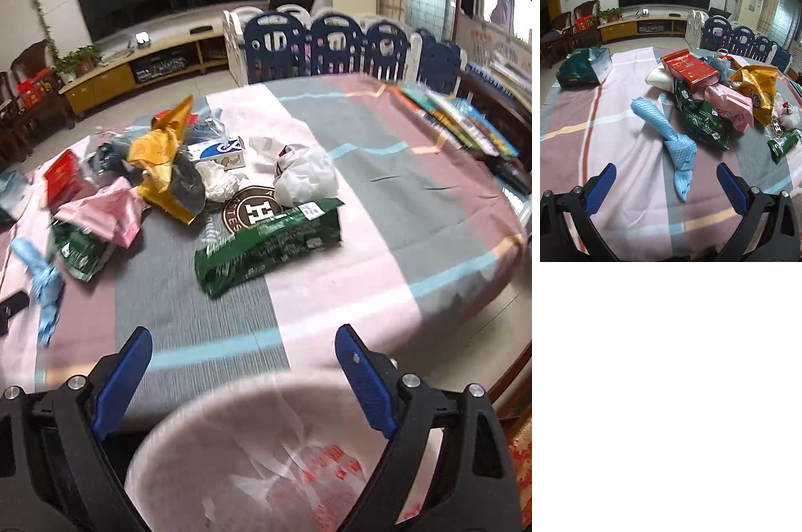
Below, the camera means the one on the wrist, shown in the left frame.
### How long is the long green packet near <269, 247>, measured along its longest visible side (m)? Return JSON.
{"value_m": 0.142}

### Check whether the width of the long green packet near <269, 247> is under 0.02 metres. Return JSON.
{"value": false}

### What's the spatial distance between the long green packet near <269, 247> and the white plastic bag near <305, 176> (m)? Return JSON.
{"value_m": 0.079}

